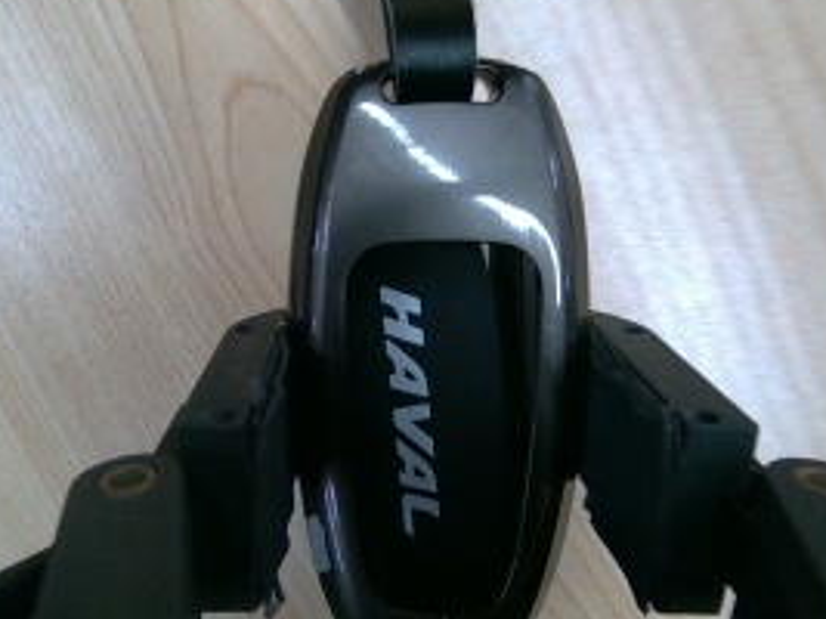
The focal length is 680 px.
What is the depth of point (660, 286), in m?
0.129
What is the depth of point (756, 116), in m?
0.123
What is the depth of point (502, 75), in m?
0.073
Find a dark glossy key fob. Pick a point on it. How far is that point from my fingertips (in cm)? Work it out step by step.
Where the fingertips would meet: at (429, 363), depth ≈ 11.2 cm
Dark glossy key fob: at (437, 267), depth ≈ 7.6 cm
Ahead = object depth - fingertip depth = 7.6 - 11.2 = -3.6 cm
Right of the fingertips ≈ -0.2 cm
Down from the fingertips ≈ -1.3 cm
Straight-line distance = sqrt(ahead^2 + right^2 + down^2) = sqrt((-3.6)^2 + (-0.2)^2 + (-1.3)^2) = 3.8 cm
